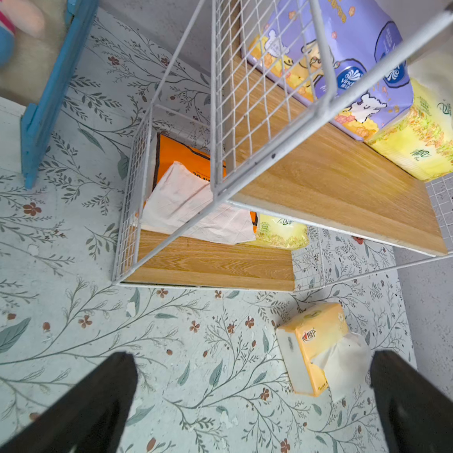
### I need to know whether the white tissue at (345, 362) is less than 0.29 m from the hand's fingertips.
no

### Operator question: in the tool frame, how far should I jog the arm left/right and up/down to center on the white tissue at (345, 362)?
right by 0.143 m; down by 0.317 m

